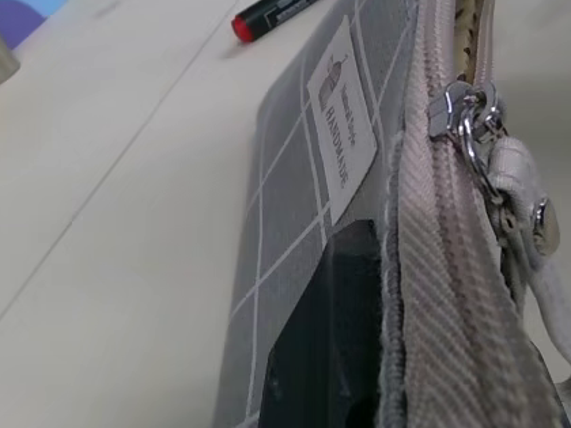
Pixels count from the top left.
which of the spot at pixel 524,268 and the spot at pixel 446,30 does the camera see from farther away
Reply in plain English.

The spot at pixel 446,30, I'd say.

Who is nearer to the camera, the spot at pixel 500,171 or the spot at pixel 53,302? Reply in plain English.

The nearer one is the spot at pixel 500,171.

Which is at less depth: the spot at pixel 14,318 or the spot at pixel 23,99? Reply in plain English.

The spot at pixel 14,318 is closest.

